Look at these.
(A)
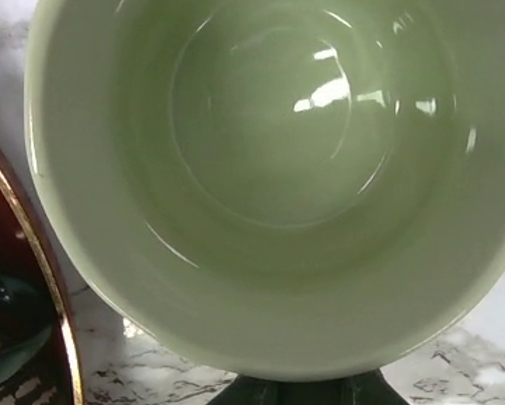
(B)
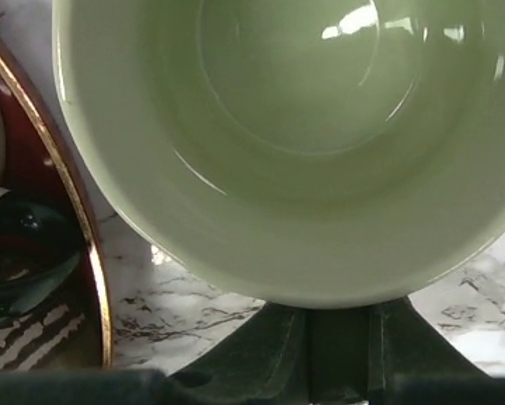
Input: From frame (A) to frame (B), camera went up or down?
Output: Down.
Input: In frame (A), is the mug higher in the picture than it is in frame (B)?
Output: No.
